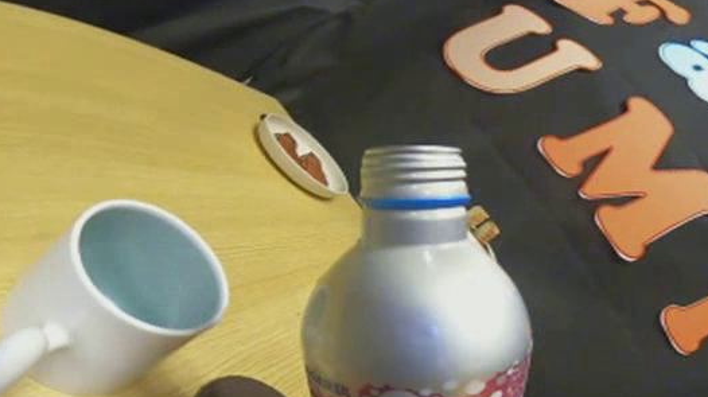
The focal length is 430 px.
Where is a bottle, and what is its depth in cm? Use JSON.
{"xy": [415, 362], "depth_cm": 10.3}
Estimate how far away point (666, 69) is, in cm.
79.7
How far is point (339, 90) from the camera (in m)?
1.03
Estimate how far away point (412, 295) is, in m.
0.11
